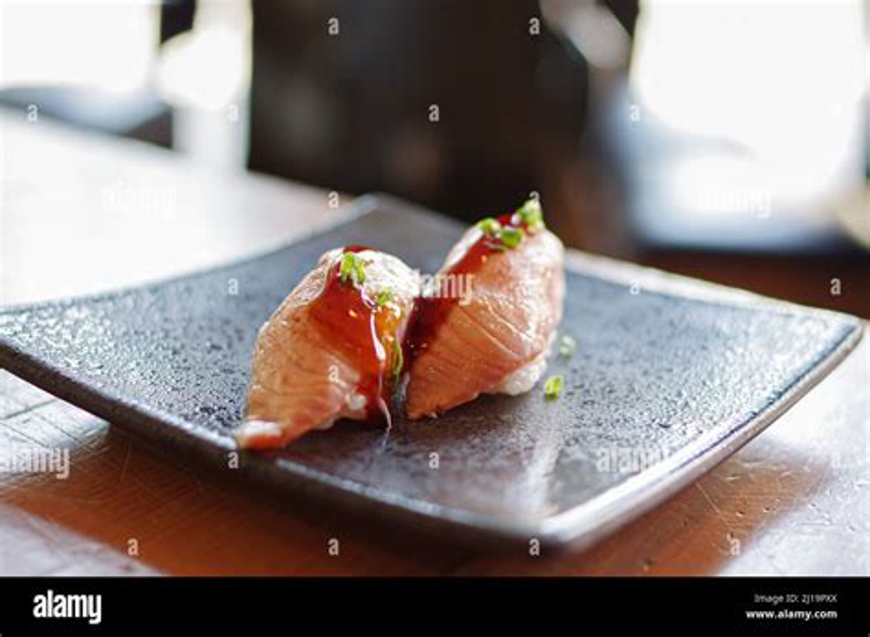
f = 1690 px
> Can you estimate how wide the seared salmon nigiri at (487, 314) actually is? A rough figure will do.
32 mm
